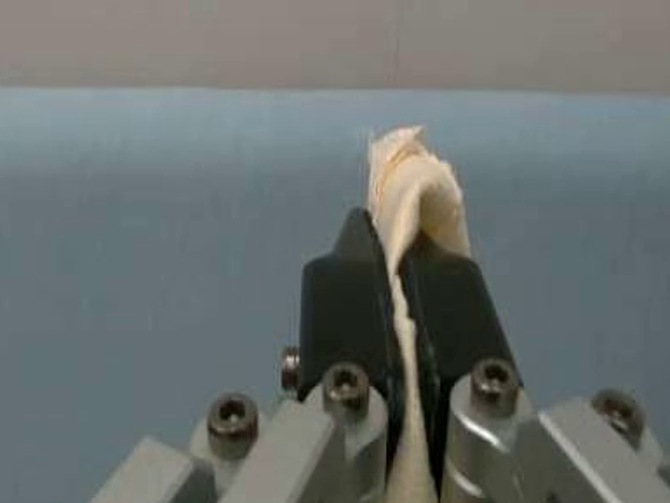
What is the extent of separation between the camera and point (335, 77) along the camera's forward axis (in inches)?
21.86

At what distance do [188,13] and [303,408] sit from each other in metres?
0.49

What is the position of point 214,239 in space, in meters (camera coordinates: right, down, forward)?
(-0.089, -0.007, 0.413)

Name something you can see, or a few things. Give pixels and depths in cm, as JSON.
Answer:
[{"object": "garment", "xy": [411, 176], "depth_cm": 13.2}]

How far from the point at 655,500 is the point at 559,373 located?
1.471 feet

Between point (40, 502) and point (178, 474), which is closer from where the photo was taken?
point (178, 474)

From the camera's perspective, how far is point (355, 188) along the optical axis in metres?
0.43

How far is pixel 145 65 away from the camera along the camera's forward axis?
20.74 inches

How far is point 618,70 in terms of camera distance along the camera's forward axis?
1.941ft

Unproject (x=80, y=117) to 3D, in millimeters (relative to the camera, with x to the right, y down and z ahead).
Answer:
(-193, -76, 424)

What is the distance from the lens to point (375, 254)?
0.12 meters

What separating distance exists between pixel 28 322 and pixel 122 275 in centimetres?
7.4

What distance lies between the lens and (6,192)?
389 millimetres

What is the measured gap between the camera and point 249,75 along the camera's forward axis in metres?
0.54

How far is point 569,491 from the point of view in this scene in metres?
0.07

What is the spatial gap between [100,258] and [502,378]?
14.44 inches

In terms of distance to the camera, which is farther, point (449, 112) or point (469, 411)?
point (449, 112)

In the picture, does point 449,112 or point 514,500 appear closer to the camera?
point 514,500
